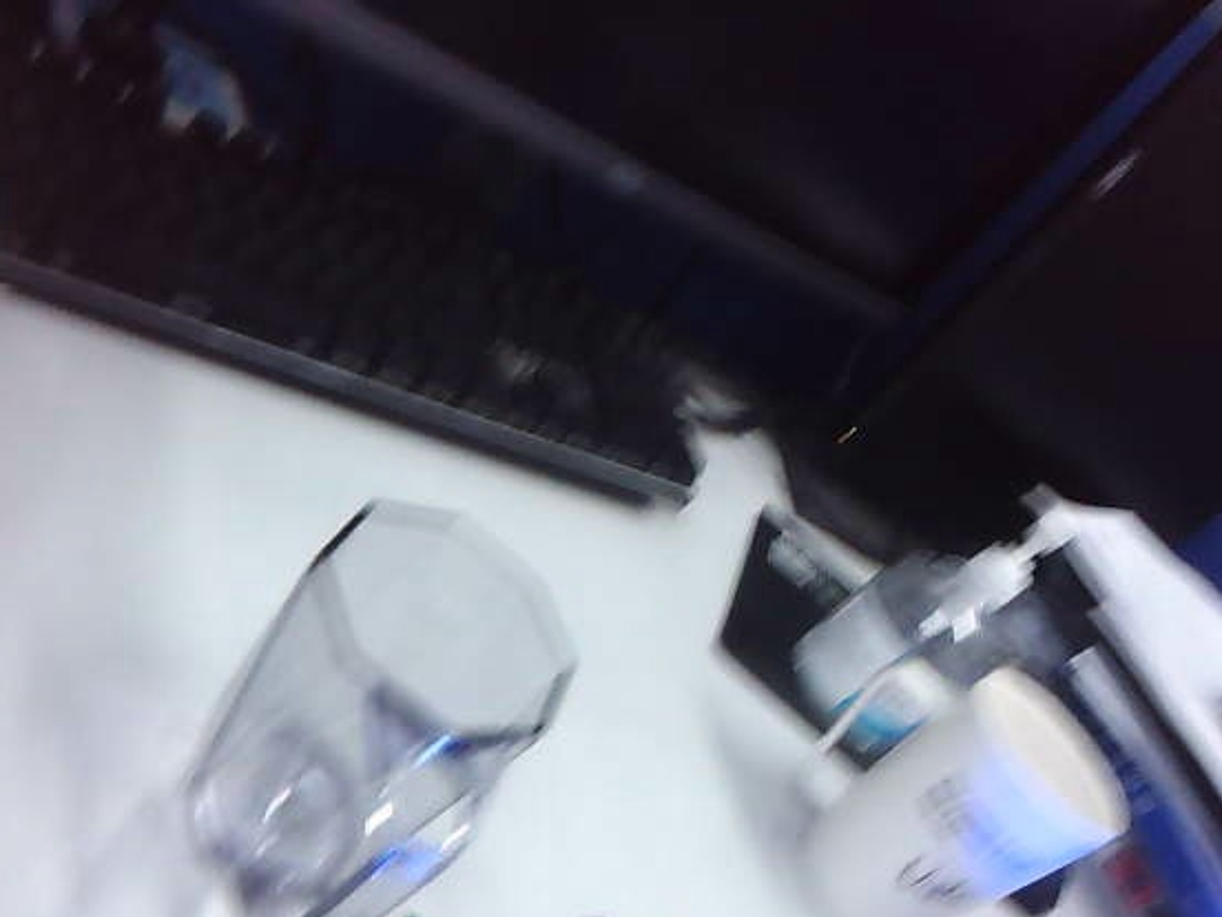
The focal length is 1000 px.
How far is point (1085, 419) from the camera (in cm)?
81.6
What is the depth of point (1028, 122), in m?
0.67
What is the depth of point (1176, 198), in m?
0.69
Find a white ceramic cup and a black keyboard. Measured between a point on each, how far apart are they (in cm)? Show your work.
White ceramic cup: at (999, 791), depth: about 41.6 cm
Black keyboard: at (306, 271), depth: about 47.7 cm
Offset in the image plane: about 38.2 cm
Depth offset = 47.7 - 41.6 = 6.1 cm
Straight-line distance = sqrt(offset in the image plane^2 + depth offset^2) = sqrt(38.2^2 + 6.1^2) = 38.7 cm
